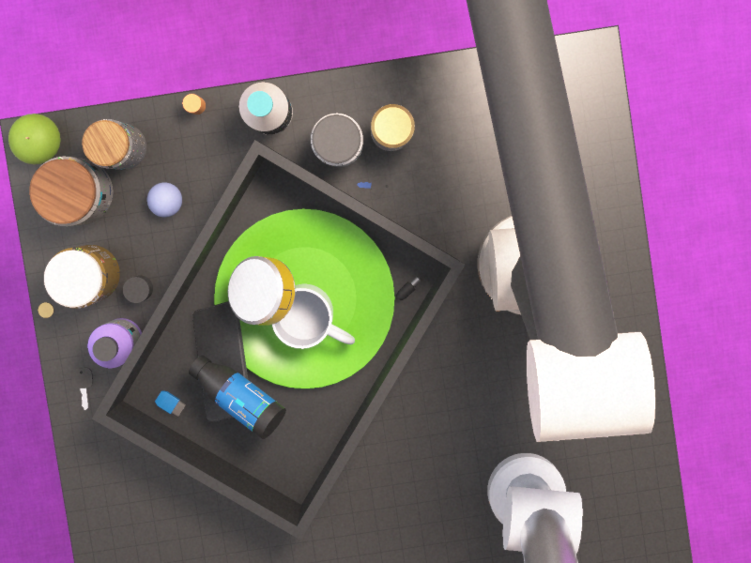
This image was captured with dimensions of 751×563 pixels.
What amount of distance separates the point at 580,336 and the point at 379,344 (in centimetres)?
50.5

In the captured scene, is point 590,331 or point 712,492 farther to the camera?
point 712,492

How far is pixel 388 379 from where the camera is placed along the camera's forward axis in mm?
1664

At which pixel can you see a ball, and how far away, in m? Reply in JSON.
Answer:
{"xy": [164, 200], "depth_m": 1.723}

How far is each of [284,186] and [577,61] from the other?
0.417m

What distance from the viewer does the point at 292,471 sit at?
178.9 cm

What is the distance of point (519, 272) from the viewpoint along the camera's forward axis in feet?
5.239

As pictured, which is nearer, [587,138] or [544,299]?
[544,299]

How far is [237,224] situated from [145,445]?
0.313 metres

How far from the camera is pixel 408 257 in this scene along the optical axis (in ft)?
5.811

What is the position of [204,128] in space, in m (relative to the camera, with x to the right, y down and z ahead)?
(-0.225, -0.201, 1.762)

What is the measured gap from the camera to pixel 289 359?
5.806ft

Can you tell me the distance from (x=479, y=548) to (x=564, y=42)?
2.232ft

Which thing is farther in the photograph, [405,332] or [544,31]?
[405,332]

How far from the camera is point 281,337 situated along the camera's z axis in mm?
1691

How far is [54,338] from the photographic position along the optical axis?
1778 mm

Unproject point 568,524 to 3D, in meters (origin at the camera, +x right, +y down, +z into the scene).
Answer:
(0.228, 0.286, 1.586)

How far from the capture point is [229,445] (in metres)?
1.786
